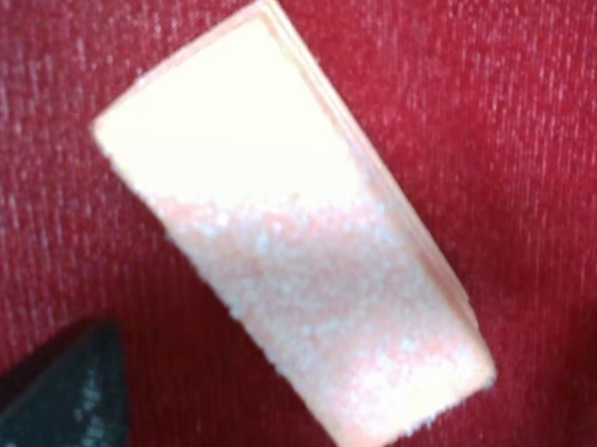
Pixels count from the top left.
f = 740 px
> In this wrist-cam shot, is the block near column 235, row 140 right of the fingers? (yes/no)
no
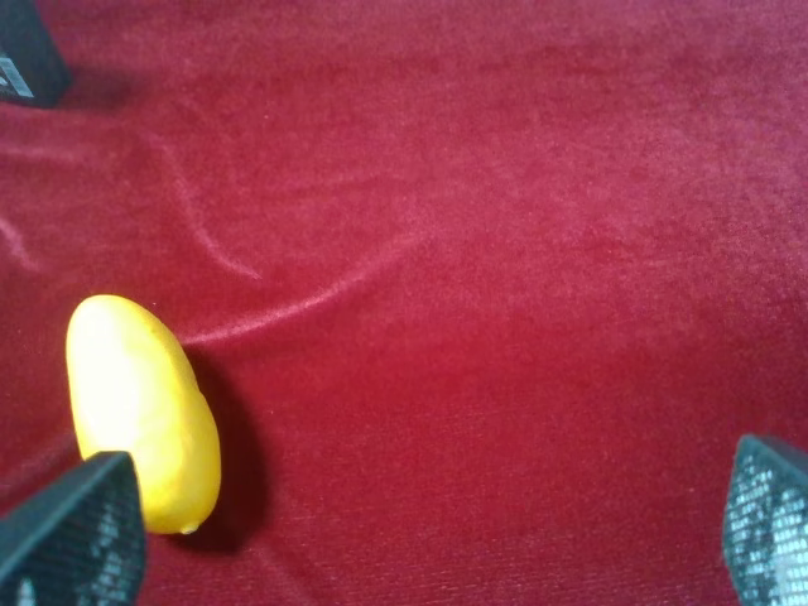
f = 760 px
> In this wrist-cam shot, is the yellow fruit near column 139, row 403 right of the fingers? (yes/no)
no
